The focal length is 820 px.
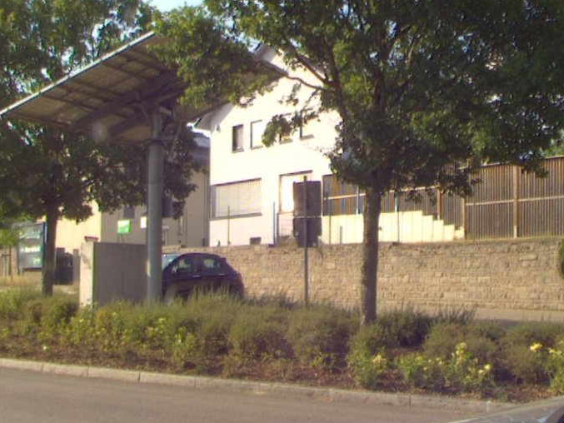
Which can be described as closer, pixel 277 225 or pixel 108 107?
pixel 108 107

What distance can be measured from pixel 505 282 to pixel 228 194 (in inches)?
847

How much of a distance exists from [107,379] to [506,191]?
1972 cm

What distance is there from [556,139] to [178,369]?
5.79 metres

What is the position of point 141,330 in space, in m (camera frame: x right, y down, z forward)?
(-2.16, 1.77, 12.49)

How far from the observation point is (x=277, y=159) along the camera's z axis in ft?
134

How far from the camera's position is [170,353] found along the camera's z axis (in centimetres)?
1173

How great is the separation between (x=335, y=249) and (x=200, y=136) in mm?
11352

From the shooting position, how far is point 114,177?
2239 cm

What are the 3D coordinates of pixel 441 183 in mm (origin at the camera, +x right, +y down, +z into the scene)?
(2430, -401, 12546)

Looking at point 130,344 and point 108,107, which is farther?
point 108,107

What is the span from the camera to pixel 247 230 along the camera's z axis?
42.2m

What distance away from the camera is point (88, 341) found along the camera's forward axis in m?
12.1

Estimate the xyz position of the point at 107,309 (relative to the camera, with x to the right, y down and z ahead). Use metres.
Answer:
(-2.91, 1.57, 13.54)

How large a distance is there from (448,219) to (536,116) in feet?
69.0

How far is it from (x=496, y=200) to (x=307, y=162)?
12.8 meters

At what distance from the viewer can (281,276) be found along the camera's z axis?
3273 cm

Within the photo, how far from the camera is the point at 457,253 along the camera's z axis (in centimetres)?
2643

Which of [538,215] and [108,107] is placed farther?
[538,215]

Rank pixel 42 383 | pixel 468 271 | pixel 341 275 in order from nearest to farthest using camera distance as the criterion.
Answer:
pixel 42 383 < pixel 468 271 < pixel 341 275

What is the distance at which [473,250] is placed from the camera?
26.0m

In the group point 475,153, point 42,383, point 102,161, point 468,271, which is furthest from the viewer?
point 468,271

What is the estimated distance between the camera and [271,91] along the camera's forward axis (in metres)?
12.0
